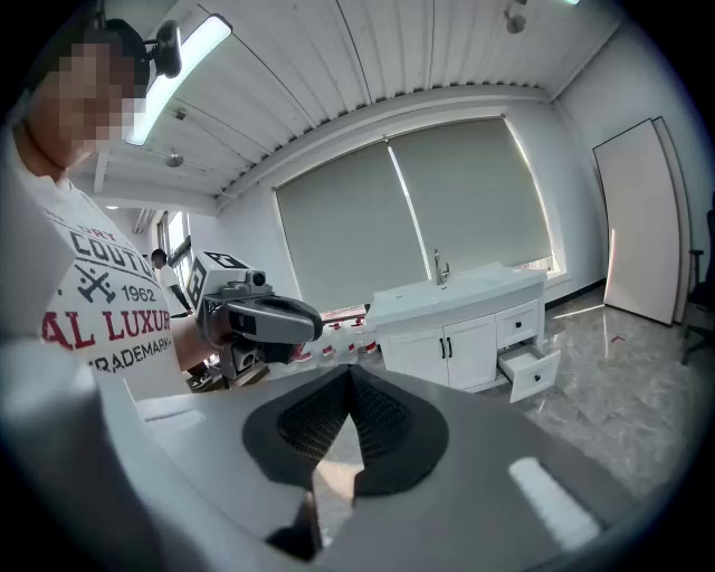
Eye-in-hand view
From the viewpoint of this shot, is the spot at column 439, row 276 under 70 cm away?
No
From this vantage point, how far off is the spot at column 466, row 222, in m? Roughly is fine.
Roughly 1.74 m from the viewpoint.
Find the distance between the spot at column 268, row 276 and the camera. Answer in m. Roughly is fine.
2.30 m.
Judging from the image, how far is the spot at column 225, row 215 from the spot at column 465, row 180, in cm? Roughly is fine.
Around 364 cm.
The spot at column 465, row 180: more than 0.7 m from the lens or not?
Yes
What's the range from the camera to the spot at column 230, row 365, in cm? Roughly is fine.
It's roughly 18 cm from the lens.
